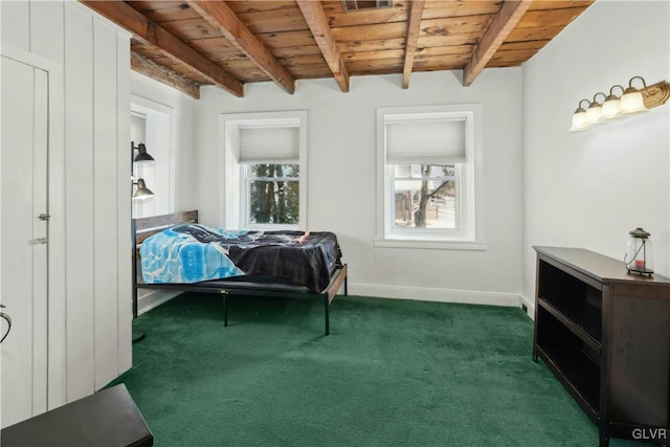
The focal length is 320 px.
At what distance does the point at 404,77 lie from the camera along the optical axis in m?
3.35

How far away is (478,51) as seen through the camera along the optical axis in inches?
113

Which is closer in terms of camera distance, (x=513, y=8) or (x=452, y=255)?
(x=513, y=8)

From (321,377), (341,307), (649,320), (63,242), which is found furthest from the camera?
(341,307)

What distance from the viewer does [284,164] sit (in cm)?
408

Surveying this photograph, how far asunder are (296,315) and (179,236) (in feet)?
4.51

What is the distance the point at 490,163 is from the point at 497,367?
2.14 metres

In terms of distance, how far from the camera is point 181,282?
2.97 meters

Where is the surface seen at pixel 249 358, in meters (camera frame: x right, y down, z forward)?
(-0.63, 0.99, 2.36)

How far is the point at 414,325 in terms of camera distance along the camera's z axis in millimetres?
2955

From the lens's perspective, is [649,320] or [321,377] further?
[321,377]

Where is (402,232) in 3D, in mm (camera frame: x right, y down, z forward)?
(807, 113, 3842)

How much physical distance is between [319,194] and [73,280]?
2470mm

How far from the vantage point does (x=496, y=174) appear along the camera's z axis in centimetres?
347

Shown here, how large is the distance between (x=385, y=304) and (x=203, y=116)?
3.18 m

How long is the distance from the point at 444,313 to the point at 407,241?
861 millimetres

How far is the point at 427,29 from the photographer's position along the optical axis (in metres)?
2.67

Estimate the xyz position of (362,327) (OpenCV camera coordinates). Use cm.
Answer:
(25, 94, 291)

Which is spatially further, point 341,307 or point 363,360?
point 341,307

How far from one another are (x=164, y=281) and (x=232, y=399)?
1.56 meters

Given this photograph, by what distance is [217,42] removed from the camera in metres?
2.88

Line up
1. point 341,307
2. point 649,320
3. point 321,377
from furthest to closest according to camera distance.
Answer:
point 341,307, point 321,377, point 649,320

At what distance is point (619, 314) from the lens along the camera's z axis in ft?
4.92
